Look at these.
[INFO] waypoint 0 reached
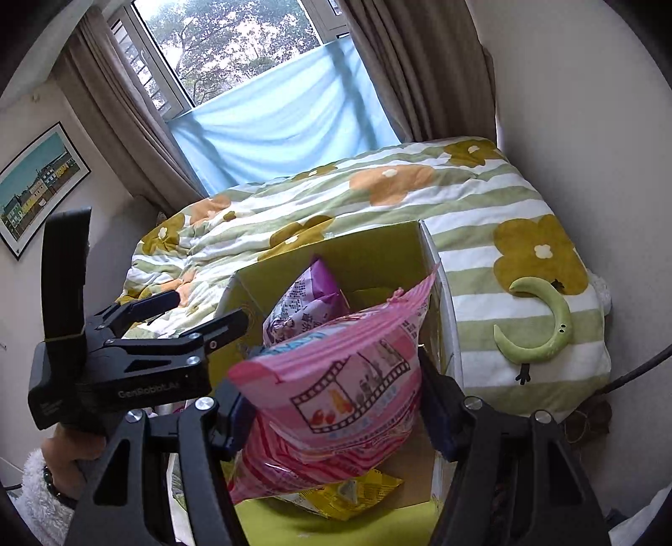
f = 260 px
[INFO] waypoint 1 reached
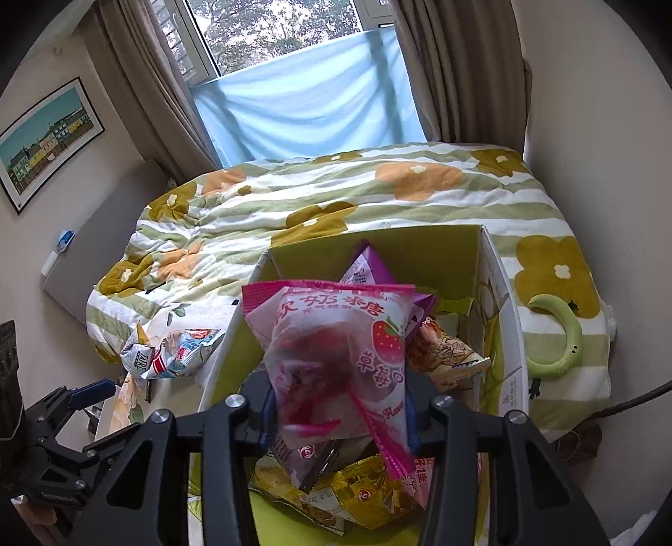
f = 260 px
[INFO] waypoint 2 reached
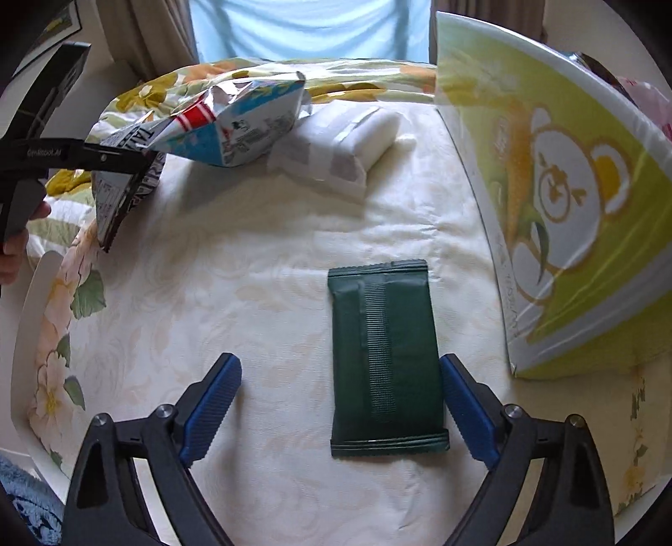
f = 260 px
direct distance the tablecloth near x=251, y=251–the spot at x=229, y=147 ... 81 mm
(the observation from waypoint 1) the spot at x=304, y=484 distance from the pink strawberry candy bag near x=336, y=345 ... 123 mm
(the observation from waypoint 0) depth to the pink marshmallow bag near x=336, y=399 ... 77 mm
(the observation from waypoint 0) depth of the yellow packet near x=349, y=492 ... 156 mm
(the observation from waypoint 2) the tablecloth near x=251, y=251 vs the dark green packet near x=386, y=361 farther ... the tablecloth
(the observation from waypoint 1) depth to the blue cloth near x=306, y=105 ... 1098 mm
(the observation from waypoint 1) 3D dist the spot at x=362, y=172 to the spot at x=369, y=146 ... 552 mm
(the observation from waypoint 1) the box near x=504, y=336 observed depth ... 165 mm
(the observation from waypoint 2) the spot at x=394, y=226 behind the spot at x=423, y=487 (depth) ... 64 mm
